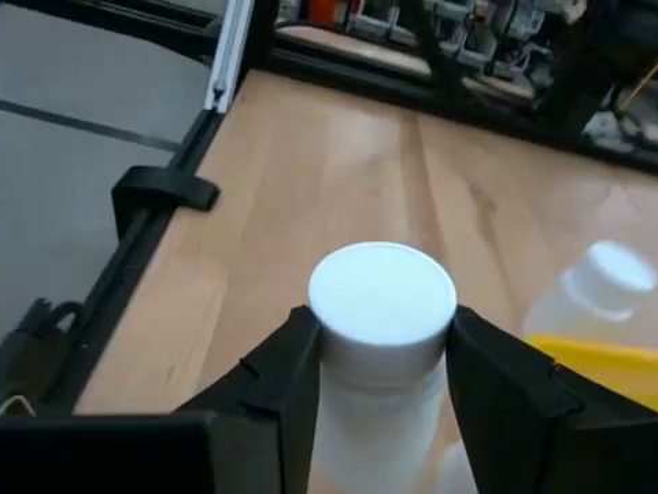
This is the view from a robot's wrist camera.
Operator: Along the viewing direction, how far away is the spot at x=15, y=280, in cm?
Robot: 115.3 cm from the camera.
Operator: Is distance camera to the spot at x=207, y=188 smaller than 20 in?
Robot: yes
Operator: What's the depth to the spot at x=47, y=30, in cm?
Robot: It's 221.7 cm away.
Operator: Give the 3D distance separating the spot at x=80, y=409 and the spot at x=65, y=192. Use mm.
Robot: The distance is about 1463 mm.
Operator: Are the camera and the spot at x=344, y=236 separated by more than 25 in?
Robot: no
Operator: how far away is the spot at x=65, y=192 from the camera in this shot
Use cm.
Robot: Looks like 142.3 cm.
